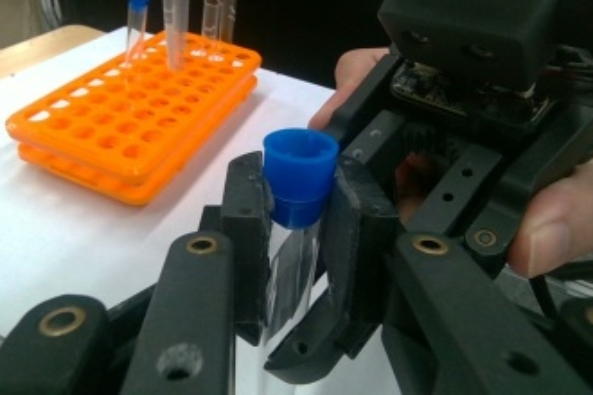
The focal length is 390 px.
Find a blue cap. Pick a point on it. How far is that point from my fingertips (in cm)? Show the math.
Where the fingertips would meet: at (285, 186), depth ≈ 11.2 cm
Blue cap: at (300, 148), depth ≈ 9.9 cm
Forward = object depth - fingertip depth = 9.9 - 11.2 = -1.3 cm
Right of the fingertips ≈ 0.3 cm
Down from the fingertips ≈ -1.0 cm
Distance = √(forward² + right² + down²) = √((-1.3)² + 0.3² + (-1.0)²) = 1.7 cm
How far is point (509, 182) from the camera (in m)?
0.107
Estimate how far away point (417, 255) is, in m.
0.068
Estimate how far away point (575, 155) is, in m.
0.115
